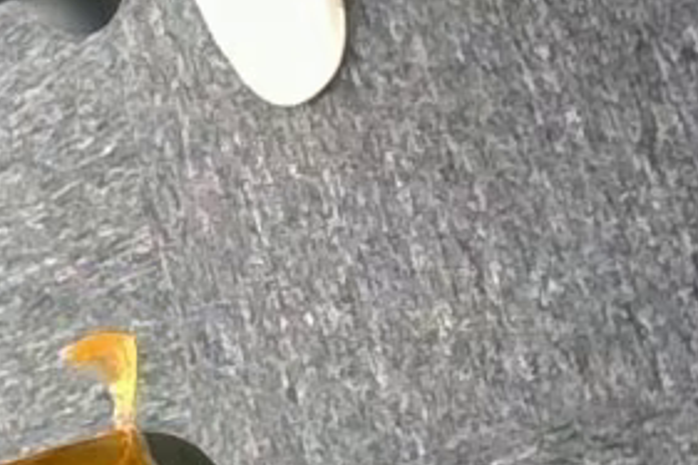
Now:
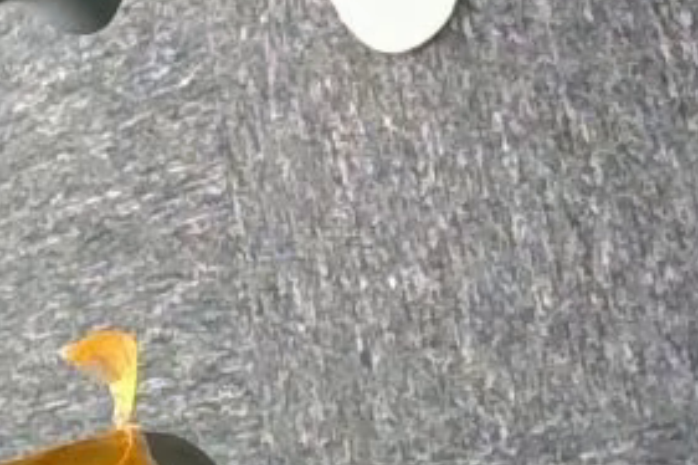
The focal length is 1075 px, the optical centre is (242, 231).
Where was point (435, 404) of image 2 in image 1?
[358, 430]
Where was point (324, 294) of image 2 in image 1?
[249, 337]
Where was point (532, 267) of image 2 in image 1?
[432, 292]
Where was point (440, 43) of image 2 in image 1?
[332, 93]
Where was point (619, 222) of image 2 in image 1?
[504, 243]
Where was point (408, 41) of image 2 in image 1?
[302, 94]
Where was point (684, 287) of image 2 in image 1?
[566, 297]
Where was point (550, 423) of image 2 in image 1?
[461, 437]
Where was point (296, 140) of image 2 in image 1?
[213, 195]
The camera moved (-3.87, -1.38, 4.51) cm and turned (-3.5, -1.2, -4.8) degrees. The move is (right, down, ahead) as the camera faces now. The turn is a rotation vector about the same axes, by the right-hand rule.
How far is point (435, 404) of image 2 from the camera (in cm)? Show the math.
Match in image 1: (358, 430)
Lens distortion: small
With the camera's turn undone = (358, 430) rotated by (3.5, 1.2, 4.8) degrees = (365, 373)
Shift in x = 365 - 435 = -70 px
Pixels from centre = 365 - 242 = 123 px
Depth = (focal length * move right - pixels from centre * move ahead) / shift = (1075 * (-3.87) - 123 * 4.51) / (-70) = (-4160.25 - 554.73) / (-70) = -4714.98 / (-70) = 67.4 cm
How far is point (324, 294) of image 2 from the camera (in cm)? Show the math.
Match in image 1: (249, 337)
Lens distortion: small
With the camera's turn undone = (249, 337) rotated by (3.5, 1.2, 4.8) degrees = (265, 272)
Shift in x = 265 - 324 = -59 px
Pixels from centre = 265 - 242 = 23 px
Depth = (focal length * move right - pixels from centre * move ahead) / shift = (1075 * (-3.87) - 23 * 4.51) / (-59) = (-4160.25 - 103.73) / (-59) = -4263.98 / (-59) = 72.3 cm
